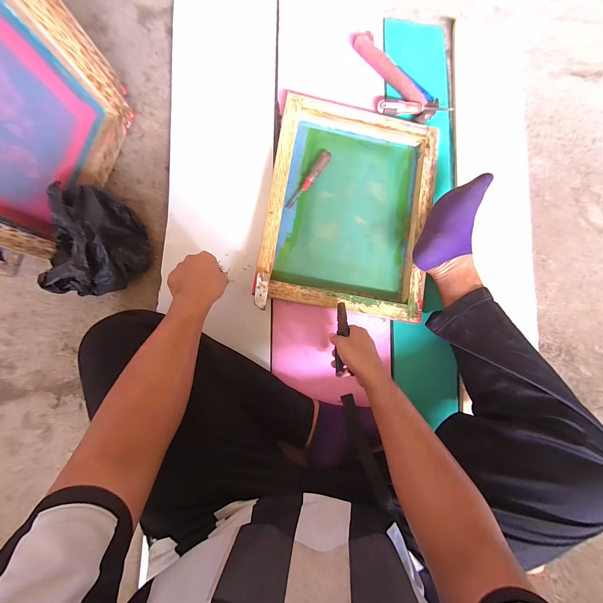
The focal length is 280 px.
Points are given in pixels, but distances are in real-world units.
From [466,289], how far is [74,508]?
0.66 metres

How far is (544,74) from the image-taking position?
2.479ft

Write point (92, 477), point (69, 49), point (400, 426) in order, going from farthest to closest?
1. point (69, 49)
2. point (400, 426)
3. point (92, 477)

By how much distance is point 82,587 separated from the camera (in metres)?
0.21

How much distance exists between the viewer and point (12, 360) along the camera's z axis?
559mm

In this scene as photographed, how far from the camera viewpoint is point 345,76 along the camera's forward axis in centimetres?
69.0

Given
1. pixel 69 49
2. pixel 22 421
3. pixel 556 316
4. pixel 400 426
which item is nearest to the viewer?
pixel 400 426

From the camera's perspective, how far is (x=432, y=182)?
0.65 meters

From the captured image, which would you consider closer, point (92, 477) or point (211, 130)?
point (92, 477)

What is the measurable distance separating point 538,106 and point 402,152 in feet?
1.35

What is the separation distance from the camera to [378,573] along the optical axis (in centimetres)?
27.3

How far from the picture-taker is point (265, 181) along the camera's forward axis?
0.64 metres

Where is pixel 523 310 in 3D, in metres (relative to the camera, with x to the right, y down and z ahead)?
(0.565, 0.023, 0.714)

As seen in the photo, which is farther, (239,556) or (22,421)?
(22,421)

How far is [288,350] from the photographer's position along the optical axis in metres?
0.62

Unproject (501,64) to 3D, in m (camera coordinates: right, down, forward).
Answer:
(0.546, -0.647, 0.765)

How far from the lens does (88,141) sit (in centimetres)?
57.4

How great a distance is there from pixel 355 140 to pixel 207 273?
1.619 feet

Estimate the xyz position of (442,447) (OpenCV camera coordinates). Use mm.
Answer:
(189, 194, 374)

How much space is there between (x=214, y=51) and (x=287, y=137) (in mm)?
280

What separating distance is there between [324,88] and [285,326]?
1.931 feet

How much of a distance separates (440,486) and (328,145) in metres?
0.68
